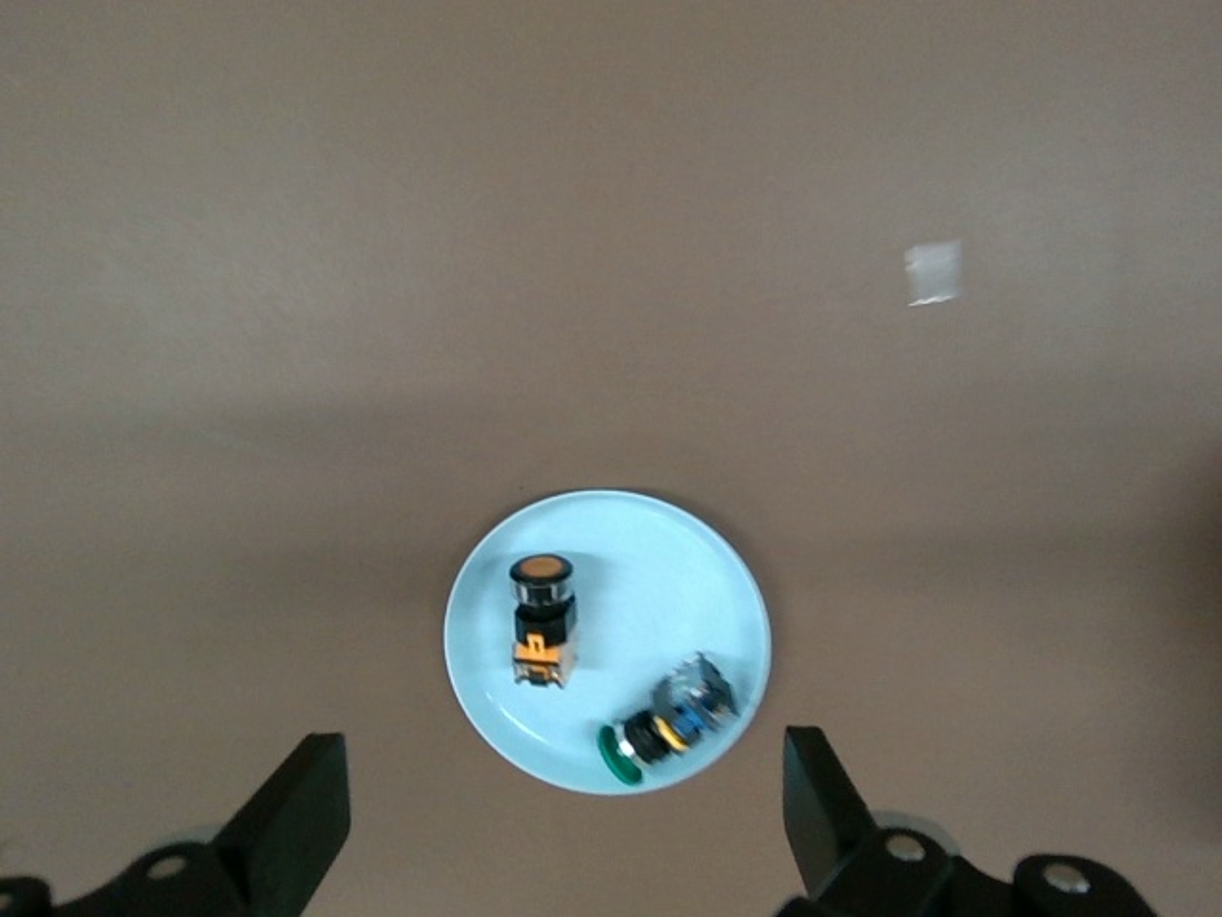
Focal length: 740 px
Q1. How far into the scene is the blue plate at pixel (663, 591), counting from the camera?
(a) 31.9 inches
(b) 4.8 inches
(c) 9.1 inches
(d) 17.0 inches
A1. (d) 17.0 inches

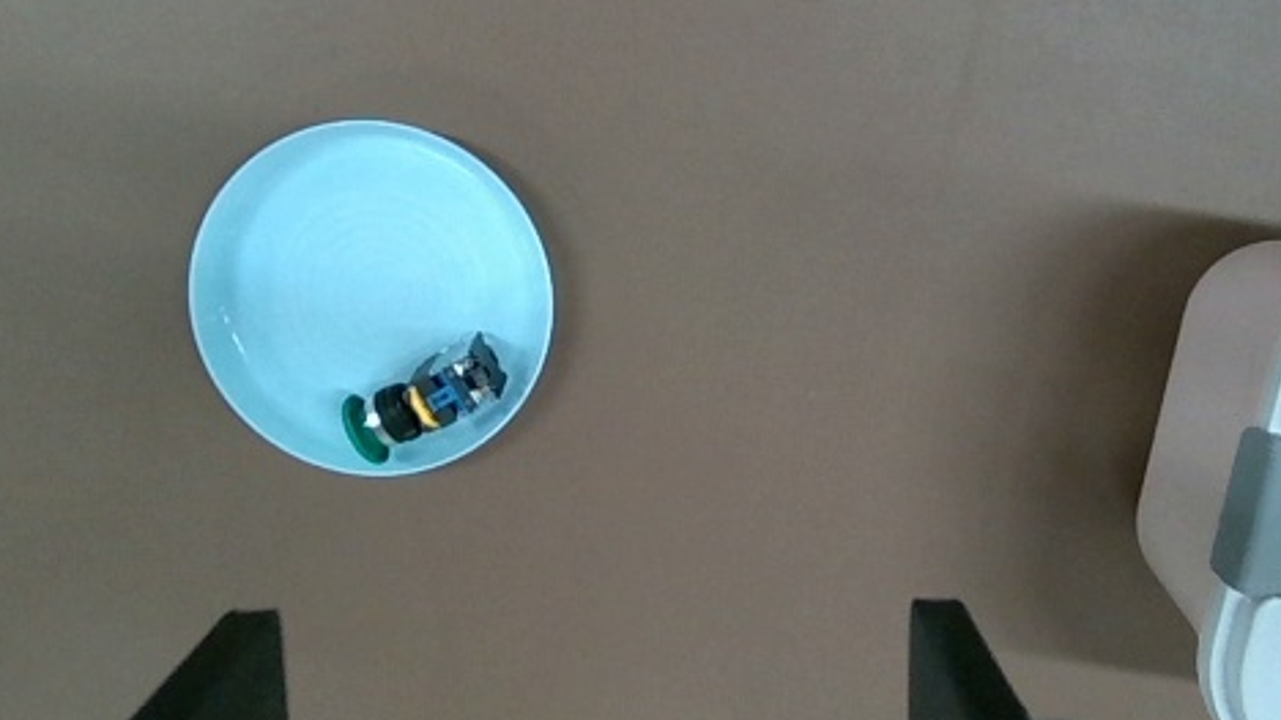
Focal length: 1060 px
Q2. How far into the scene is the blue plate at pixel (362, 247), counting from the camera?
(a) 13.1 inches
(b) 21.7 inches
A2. (b) 21.7 inches

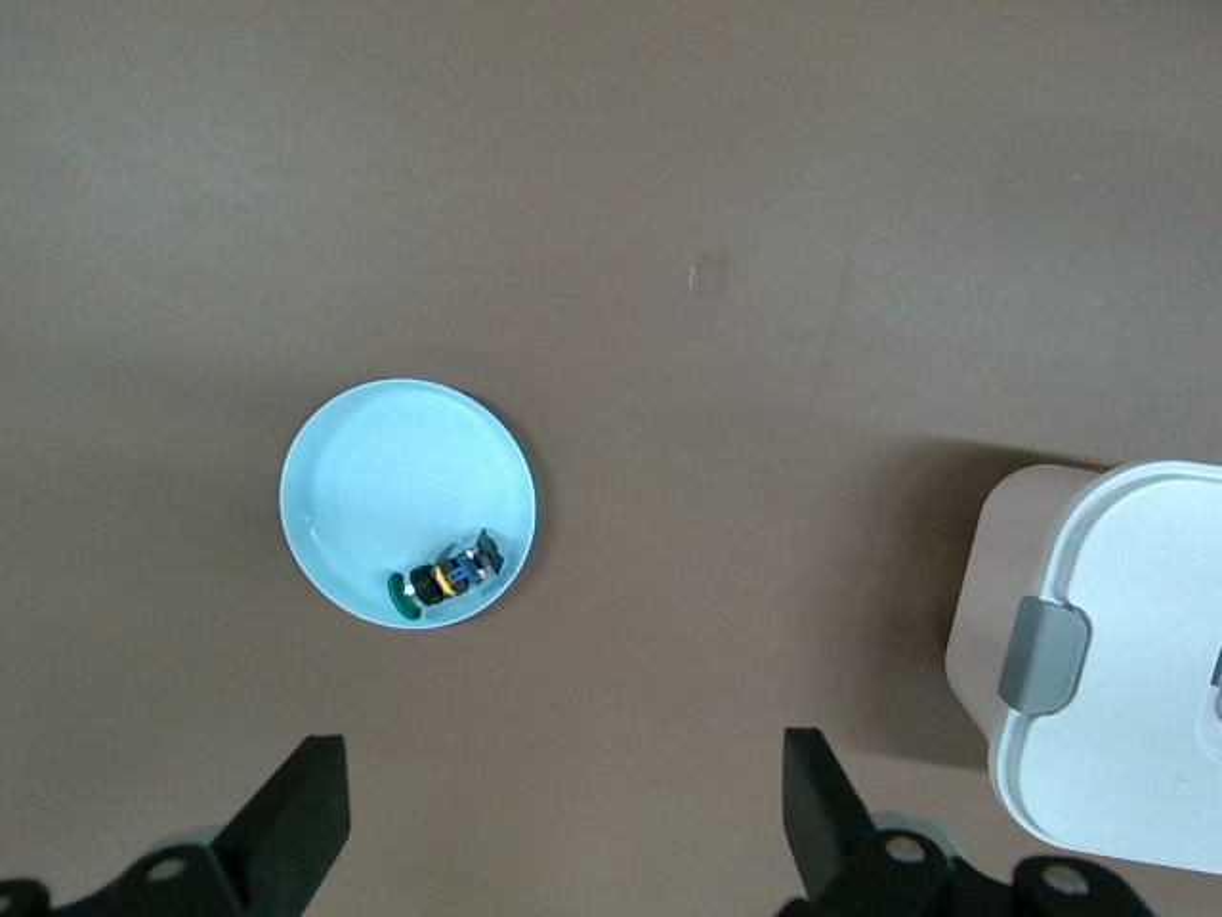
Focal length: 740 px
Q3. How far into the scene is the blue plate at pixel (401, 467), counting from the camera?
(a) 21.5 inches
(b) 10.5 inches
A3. (a) 21.5 inches

